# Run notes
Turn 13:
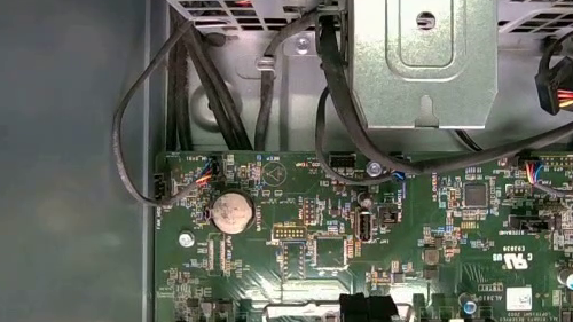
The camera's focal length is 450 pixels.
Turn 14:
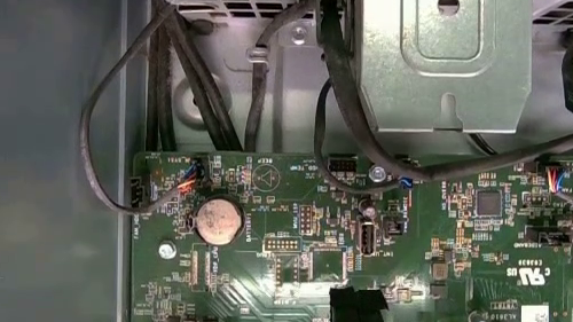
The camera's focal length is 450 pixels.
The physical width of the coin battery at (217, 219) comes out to 2.2 centimeters.
